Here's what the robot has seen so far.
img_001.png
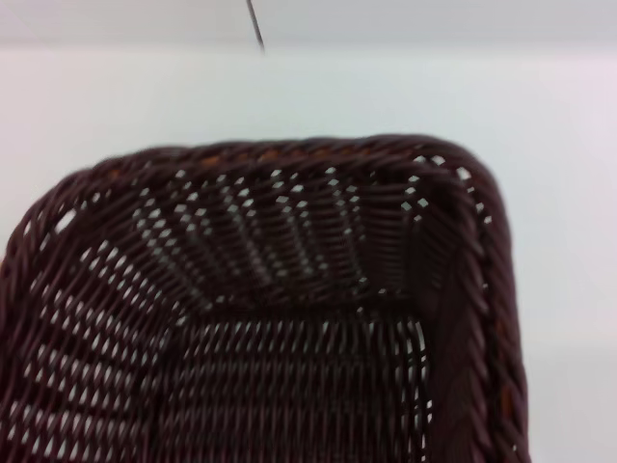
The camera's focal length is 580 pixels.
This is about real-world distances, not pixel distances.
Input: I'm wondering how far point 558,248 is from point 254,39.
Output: 10.1 in
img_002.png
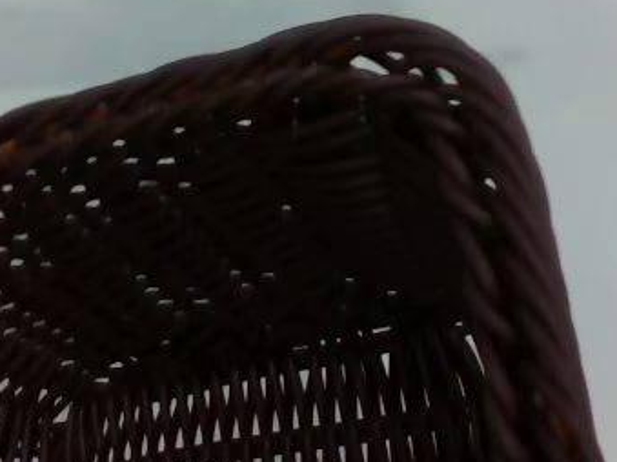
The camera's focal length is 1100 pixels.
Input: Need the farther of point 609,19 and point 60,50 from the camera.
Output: point 609,19
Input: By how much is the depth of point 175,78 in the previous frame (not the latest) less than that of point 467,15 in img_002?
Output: 10.5 in
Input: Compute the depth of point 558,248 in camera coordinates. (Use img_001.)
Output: 13.3 in
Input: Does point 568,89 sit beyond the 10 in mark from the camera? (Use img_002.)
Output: yes
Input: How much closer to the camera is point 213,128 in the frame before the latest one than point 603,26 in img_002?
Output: 12.8 in
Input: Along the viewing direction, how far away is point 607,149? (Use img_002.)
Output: 25.9 in
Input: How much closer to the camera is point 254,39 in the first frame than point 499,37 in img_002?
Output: 11.2 in
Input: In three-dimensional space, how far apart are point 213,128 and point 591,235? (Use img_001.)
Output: 10.2 in
